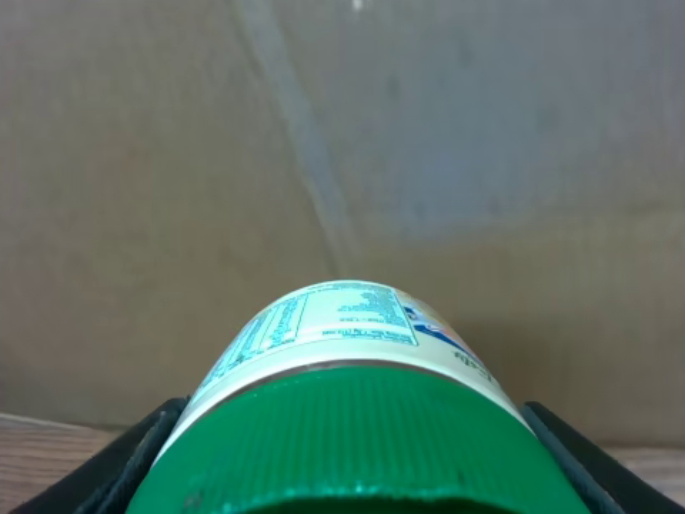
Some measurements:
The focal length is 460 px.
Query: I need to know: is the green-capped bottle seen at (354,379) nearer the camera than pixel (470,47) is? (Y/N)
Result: Y
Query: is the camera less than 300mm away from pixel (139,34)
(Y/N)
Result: Y
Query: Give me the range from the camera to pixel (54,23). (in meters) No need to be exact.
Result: 0.19m
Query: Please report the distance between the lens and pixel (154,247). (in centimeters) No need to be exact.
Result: 25cm
